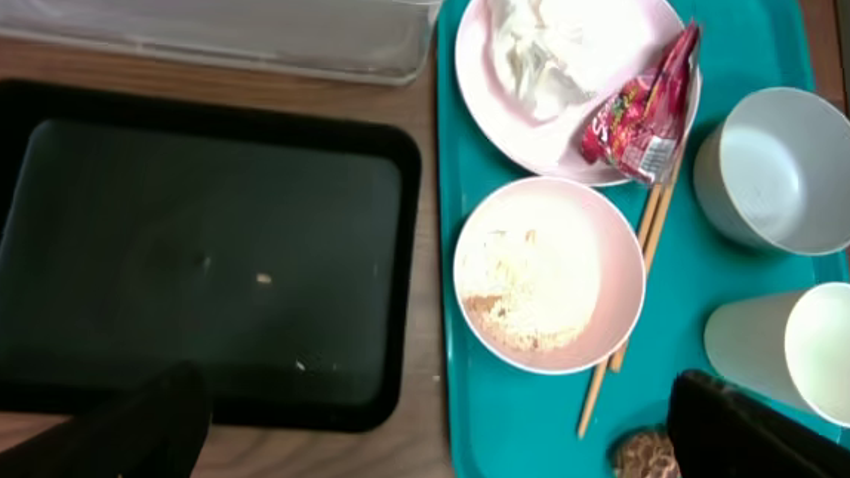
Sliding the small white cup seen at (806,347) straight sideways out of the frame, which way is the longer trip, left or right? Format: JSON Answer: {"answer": "left"}
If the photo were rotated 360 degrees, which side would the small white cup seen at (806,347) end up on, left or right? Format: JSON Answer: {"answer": "right"}
